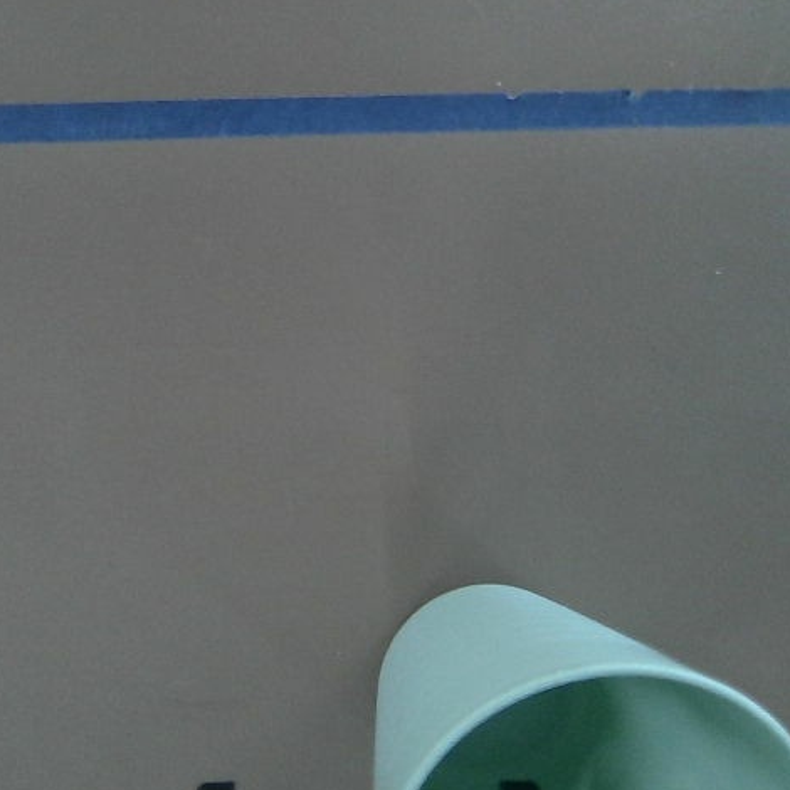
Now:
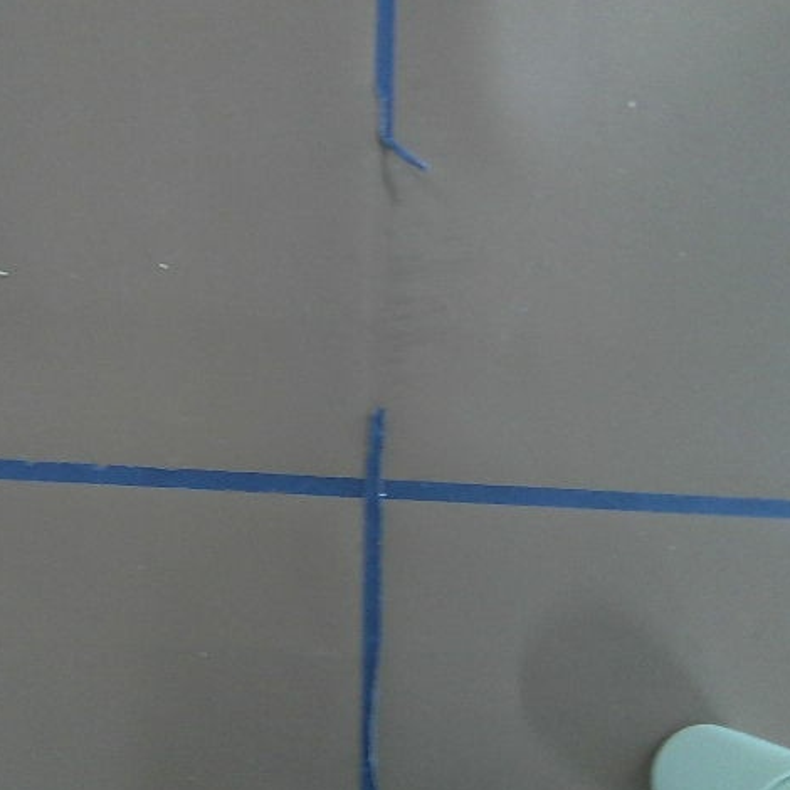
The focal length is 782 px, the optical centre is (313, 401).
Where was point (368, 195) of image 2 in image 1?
out of view
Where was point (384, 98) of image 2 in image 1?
out of view
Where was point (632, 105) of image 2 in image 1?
out of view
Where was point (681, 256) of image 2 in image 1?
out of view
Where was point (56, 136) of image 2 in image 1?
out of view
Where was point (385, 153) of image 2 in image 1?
out of view
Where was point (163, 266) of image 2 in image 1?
out of view
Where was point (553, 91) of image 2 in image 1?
out of view
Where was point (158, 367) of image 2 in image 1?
out of view
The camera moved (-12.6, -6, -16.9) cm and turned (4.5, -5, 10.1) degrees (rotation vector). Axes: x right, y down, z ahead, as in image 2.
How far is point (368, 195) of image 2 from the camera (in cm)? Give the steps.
Match in image 1: out of view, so can't triangulate
Depth by eye ≈ 38.2 cm
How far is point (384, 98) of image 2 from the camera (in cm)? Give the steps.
Match in image 1: out of view, so can't triangulate
Depth by eye ≈ 38.3 cm
